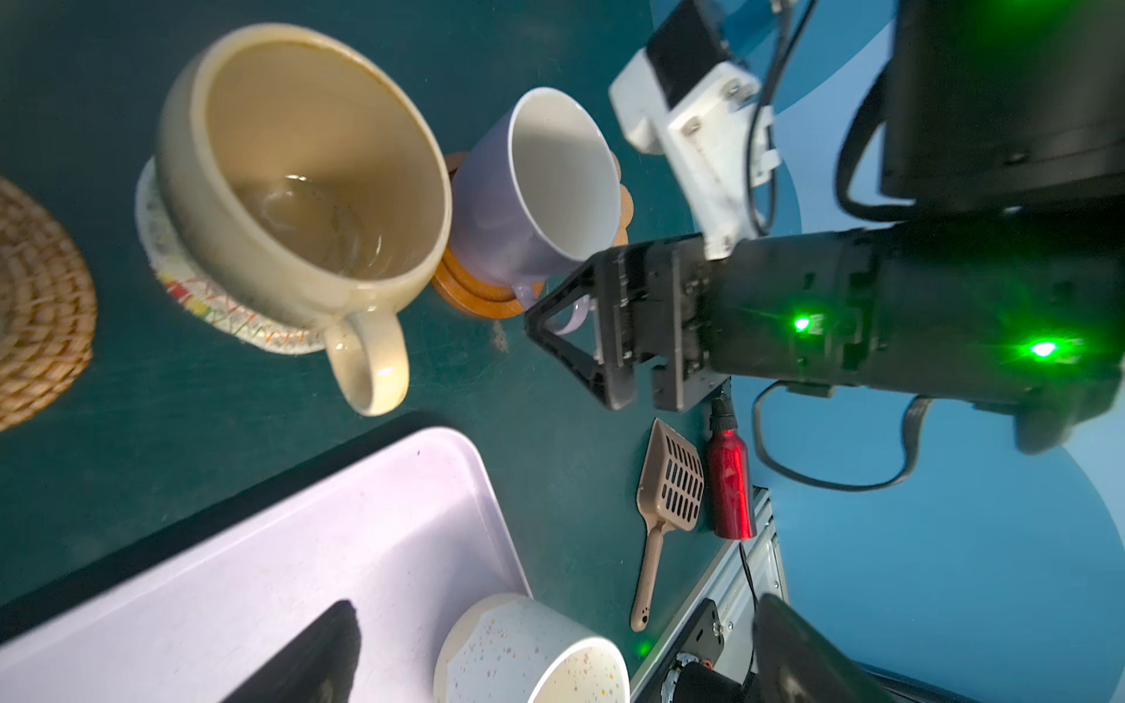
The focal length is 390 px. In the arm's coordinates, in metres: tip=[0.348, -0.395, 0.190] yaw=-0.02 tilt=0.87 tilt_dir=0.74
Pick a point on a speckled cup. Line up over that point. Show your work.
Speckled cup: pixel (517, 652)
Going straight down, the gripper lands at: (350, 506)
Gap right in the picture ≈ 0.069 m
Gap up in the picture ≈ -0.072 m
Picture right, in the arm's axes = (cos(yaw), sin(yaw)) = (cos(-0.02), sin(-0.02)) = (1.000, -0.020)
Picture up, in the arm's axes = (-sin(yaw), cos(yaw)) = (0.020, 1.000)
Move = gap right × picture right + gap up × picture up = 0.069 × (1.000, -0.020) + (-0.072) × (0.020, 1.000) = (0.068, -0.073) m
Goal = tip + move = (0.348, -0.395) + (0.068, -0.073) = (0.416, -0.468) m
Length of the move = √(0.068² + (-0.073)²) = 0.100 m
Already lined up (within 0.02 m)? 0.100 ≥ 0.02, so no
